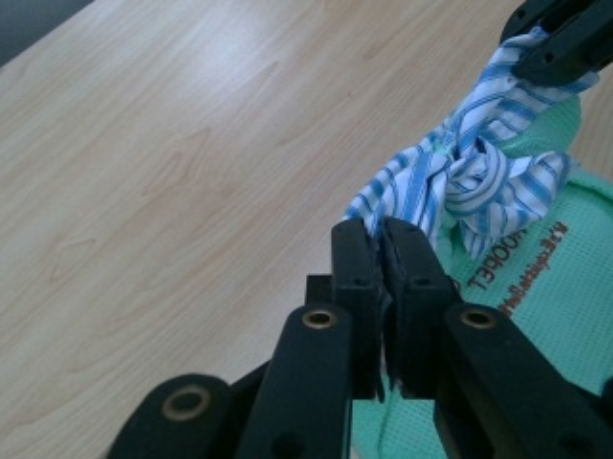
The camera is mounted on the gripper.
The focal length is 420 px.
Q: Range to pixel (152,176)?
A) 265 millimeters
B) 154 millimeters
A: A
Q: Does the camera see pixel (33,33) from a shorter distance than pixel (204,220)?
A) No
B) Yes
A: A
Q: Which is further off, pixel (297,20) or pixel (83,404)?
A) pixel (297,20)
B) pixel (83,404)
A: A
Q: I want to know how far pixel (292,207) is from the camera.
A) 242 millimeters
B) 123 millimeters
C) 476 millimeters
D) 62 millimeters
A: A
